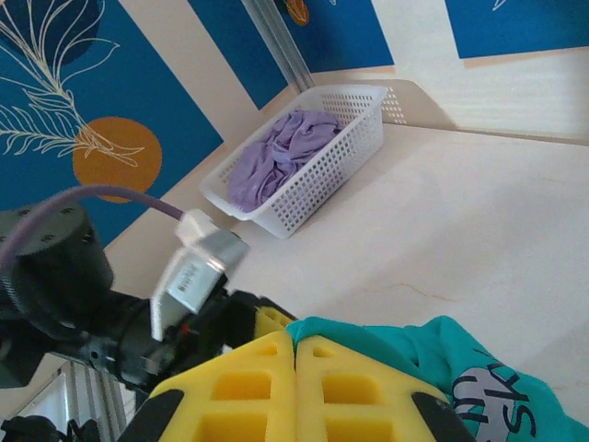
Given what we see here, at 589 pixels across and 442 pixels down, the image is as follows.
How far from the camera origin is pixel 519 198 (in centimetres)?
45.9

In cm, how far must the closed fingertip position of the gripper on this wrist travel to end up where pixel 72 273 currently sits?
18.3

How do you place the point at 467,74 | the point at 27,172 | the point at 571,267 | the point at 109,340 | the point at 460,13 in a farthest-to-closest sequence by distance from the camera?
the point at 27,172 → the point at 467,74 → the point at 460,13 → the point at 571,267 → the point at 109,340

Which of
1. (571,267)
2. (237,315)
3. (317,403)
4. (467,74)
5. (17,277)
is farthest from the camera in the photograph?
(467,74)

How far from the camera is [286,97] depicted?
0.844 meters

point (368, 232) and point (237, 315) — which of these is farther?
point (368, 232)

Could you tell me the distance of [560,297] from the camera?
355mm

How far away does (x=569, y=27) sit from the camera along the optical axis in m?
0.399

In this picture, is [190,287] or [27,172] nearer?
[190,287]

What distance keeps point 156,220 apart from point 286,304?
14.39 inches

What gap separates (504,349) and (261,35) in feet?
2.363

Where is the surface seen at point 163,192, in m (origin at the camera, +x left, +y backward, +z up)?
(0.266, -0.742, 0.058)

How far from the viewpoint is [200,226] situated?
0.732ft

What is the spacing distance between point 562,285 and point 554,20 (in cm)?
29.4

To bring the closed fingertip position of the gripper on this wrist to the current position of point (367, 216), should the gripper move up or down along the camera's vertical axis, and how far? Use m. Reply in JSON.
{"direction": "up", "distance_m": 0.040}

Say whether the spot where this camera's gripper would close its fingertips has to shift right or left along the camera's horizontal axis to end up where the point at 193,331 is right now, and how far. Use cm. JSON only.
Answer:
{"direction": "left", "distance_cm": 6.4}

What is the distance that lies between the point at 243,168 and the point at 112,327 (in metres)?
0.516

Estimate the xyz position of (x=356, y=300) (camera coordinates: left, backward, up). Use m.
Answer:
(-0.085, -0.479, -0.105)

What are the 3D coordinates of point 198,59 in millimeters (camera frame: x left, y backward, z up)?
(187, -711, 319)

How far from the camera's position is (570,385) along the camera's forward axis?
30.4 cm

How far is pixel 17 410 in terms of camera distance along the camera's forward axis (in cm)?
69.4

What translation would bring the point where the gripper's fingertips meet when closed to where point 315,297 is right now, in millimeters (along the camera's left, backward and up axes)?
(-31, -424, -76)

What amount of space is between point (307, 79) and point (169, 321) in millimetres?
725

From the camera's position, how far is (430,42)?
0.539 metres

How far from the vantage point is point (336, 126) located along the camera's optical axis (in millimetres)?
728

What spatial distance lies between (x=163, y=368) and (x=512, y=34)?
0.528 meters

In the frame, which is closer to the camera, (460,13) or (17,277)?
(17,277)
